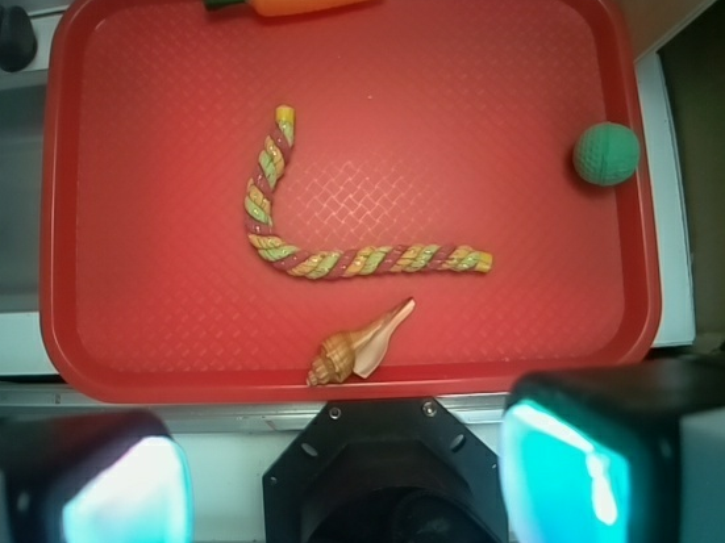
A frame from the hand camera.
the red tray at column 145, row 159 observed depth	30.5 centimeters
distance from camera to the spot at pixel column 709, row 91	29.3 centimeters
the seashell camera distance	27.7 centimeters
the spot at pixel column 190, row 303 observed depth	29.5 centimeters
green ball position in the image	column 605, row 155
